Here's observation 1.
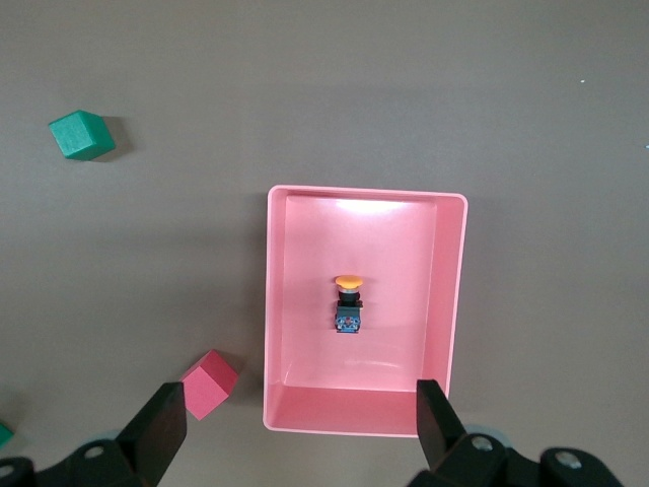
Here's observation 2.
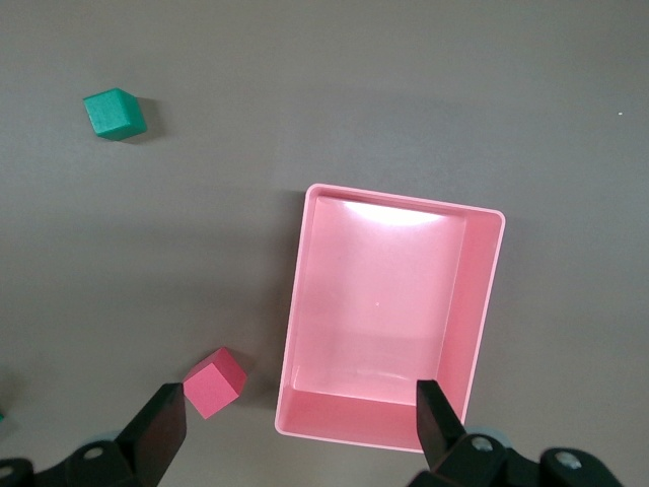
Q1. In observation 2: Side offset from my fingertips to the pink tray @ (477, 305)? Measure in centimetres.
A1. 20.6 cm to the right.

